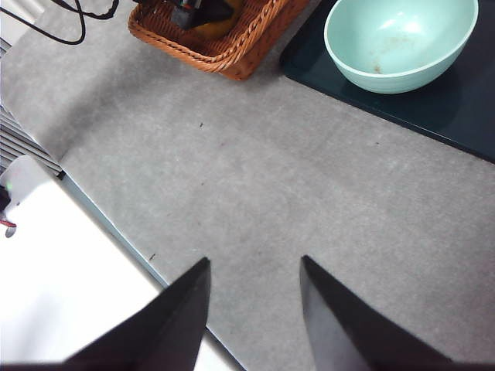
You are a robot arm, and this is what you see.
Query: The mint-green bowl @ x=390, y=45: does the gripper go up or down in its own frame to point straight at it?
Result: Up
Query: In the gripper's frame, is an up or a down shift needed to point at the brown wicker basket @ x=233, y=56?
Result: Up
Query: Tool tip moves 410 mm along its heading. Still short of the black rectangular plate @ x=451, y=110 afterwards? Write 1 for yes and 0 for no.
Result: 0
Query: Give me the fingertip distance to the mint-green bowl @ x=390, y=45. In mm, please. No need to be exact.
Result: ~311 mm
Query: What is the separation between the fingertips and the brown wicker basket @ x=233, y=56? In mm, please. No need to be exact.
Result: ~269 mm
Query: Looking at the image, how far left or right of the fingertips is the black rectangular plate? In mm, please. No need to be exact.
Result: 171 mm to the right
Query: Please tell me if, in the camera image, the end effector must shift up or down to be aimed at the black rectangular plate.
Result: Up
